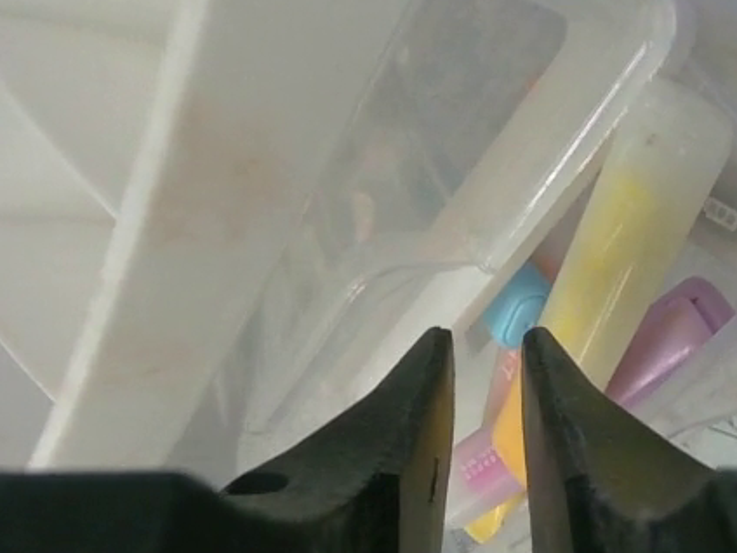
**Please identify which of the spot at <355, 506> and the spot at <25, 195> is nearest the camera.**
Going with the spot at <355, 506>.

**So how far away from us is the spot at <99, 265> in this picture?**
Maybe 20.7 cm.

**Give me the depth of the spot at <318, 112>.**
12.5 cm, roughly.

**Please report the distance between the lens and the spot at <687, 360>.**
18.6 cm, roughly.

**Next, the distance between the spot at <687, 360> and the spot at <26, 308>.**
roughly 16.2 cm

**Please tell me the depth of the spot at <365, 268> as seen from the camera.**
17.9 cm from the camera.

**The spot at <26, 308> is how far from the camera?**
Its depth is about 19.1 cm.

